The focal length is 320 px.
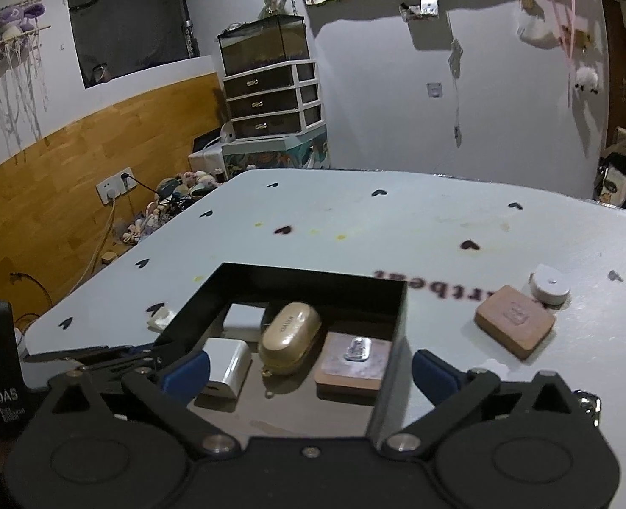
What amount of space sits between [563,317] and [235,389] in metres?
0.341

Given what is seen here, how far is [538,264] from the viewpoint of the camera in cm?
33.1

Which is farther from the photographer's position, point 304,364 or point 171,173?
point 171,173

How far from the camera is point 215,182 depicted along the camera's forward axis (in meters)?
1.159

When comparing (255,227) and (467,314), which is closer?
(467,314)

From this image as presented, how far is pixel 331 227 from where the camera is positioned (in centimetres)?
48.6

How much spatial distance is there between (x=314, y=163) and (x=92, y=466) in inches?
49.49

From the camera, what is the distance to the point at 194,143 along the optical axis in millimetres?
1292

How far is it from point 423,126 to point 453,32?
0.389 metres

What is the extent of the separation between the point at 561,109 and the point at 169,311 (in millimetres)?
1227

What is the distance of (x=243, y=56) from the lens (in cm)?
103.2

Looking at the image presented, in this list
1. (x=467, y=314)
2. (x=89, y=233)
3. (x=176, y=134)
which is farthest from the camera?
(x=176, y=134)

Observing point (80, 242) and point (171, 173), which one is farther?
point (171, 173)

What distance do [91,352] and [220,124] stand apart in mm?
1423

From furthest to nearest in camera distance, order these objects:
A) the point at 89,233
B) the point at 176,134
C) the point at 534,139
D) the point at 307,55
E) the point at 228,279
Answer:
the point at 176,134 → the point at 307,55 → the point at 89,233 → the point at 534,139 → the point at 228,279

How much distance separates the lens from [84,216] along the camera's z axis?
0.920 metres

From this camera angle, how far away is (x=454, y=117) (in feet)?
3.203

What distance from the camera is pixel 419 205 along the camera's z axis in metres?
0.501

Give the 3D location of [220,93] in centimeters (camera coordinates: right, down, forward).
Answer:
(-45.4, -80.2, 137.4)

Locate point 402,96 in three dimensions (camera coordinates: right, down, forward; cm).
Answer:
(32.9, -58.8, 103.2)

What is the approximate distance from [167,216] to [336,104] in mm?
777

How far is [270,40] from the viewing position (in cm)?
94.7

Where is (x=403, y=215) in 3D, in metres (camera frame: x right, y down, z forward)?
(0.143, -0.062, 0.484)
